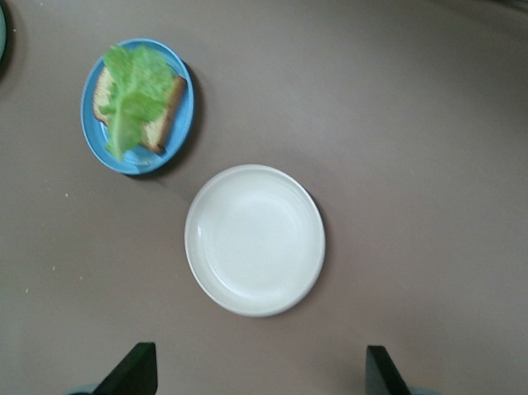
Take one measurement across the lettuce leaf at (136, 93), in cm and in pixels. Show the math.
Physical size ≈ 14.6 cm
Endpoints: (132, 148), (140, 46)
Apparent size = sqrt((140 - 132)^2 + (148 - 46)^2) = 102 px
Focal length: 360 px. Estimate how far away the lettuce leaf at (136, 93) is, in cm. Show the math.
Distance from the camera = focal length * physical size / apparent size = 360 * 14.6 / 102 = 51.5 cm
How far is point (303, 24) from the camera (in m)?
0.479
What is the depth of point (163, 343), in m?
0.549
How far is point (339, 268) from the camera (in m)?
0.468
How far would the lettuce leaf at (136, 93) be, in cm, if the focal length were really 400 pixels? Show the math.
Distance from the camera = focal length * physical size / apparent size = 400 * 14.6 / 102 = 57.3 cm
